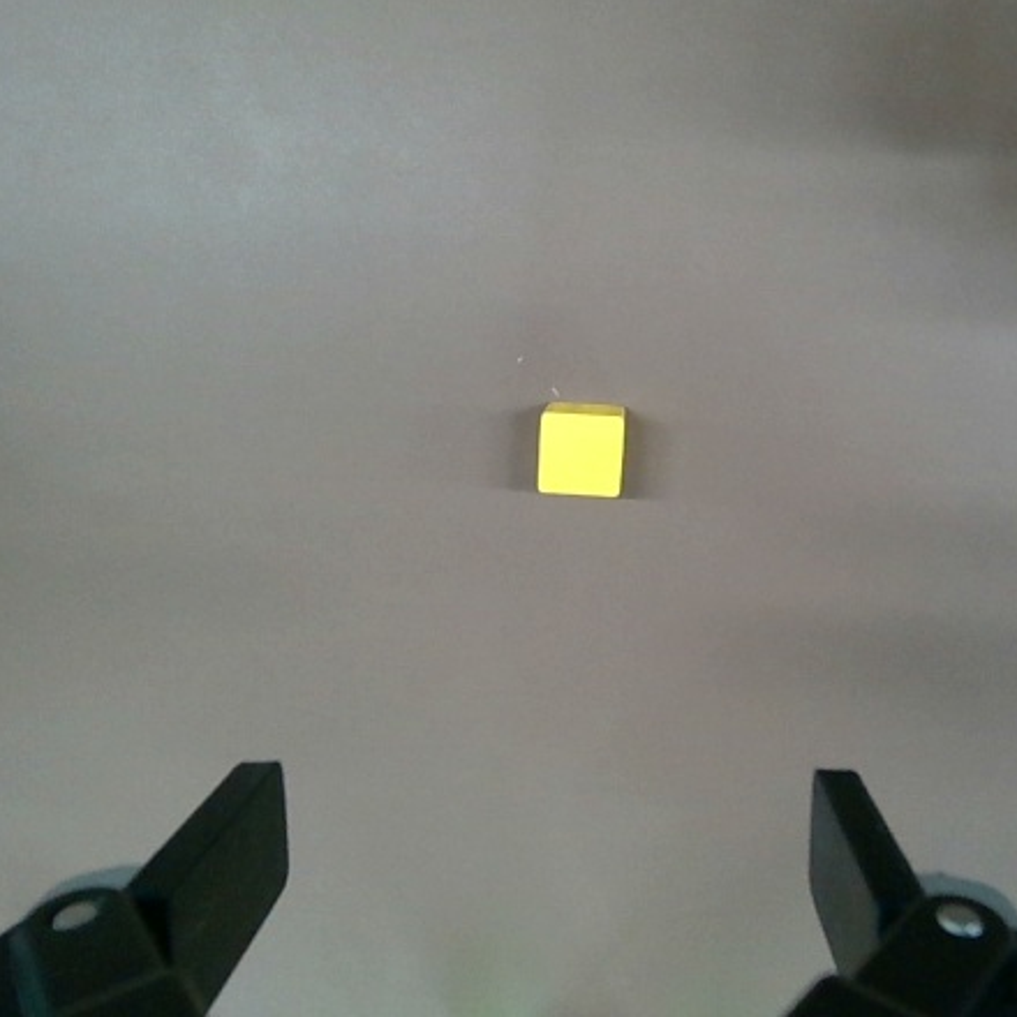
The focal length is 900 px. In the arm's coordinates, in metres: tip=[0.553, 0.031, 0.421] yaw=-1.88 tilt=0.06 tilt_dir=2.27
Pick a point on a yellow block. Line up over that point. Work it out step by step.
Yellow block: at (581, 438)
Where the gripper would land: (612, 460)
Error right in the image ~ -0.018 m
Error up in the image ~ 0.013 m
Image right, in the arm's axes = (cos(yaw), sin(yaw)) = (cos(-1.88), sin(-1.88)) = (-0.304, -0.953)
Image up, in the arm's axes = (-sin(yaw), cos(yaw)) = (0.953, -0.304)
Move = error right * image right + error up * image up = -0.018 * (-0.304, -0.953) + 0.013 * (0.953, -0.304) = (0.018, 0.013) m
New position = tip + move = (0.553, 0.031) + (0.018, 0.013) = (0.571, 0.044) m
Length of the move = sqrt(0.018**2 + 0.013**2) = 0.022 m
Lined up before moving (within 0.02 m)? 0.022 >= 0.02, so no
